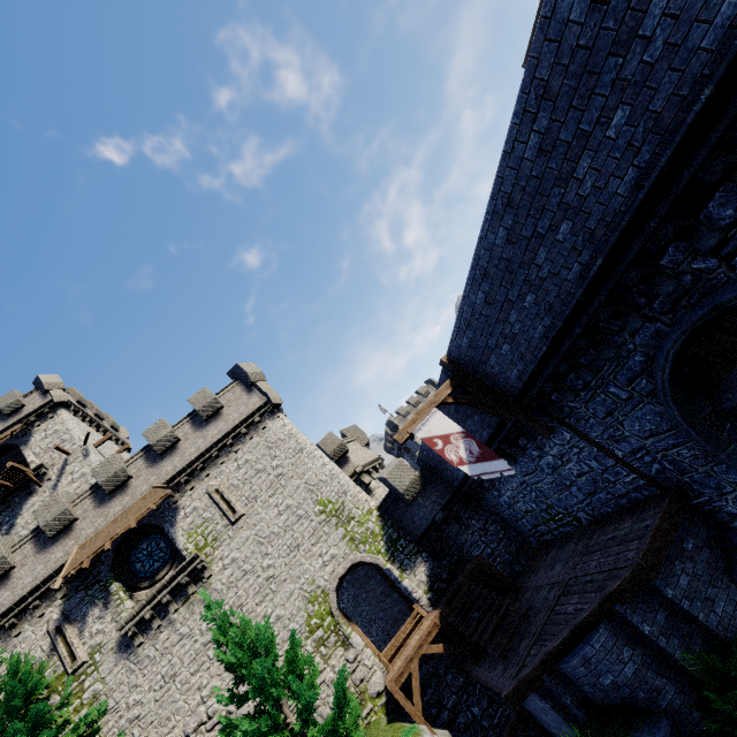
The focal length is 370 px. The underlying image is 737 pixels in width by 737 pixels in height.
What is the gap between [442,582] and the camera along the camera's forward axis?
17578 mm

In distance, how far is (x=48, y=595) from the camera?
1766 centimetres

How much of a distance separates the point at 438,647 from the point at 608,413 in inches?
442

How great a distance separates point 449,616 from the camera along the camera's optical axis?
14.5 metres

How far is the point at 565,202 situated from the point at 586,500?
34.0 ft

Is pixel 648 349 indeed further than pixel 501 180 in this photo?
Yes

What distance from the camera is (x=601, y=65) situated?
17.3 feet

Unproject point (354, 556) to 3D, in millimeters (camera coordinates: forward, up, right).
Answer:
(18391, -9396, -718)

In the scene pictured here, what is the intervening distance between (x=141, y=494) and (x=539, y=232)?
2226 centimetres

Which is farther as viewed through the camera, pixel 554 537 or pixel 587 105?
pixel 554 537

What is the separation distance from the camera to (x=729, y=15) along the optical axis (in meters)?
4.26

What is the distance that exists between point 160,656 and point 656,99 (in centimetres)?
2393

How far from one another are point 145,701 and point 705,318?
23200mm

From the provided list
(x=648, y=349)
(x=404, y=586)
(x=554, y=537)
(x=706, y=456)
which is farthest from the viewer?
(x=404, y=586)

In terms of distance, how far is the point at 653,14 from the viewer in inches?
183

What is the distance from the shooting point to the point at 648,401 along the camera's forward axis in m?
8.65

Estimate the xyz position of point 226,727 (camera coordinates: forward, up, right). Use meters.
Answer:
(8.90, -8.66, -3.43)

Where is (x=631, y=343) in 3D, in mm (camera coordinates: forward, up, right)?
(8070, 542, 5763)

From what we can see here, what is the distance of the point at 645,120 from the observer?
5.32 m

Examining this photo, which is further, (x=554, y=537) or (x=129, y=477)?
(x=129, y=477)

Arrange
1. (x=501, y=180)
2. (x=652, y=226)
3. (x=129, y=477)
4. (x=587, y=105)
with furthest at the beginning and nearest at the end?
(x=129, y=477) > (x=501, y=180) > (x=652, y=226) > (x=587, y=105)

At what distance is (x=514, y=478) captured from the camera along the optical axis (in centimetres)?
1517

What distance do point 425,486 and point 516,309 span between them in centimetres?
1264
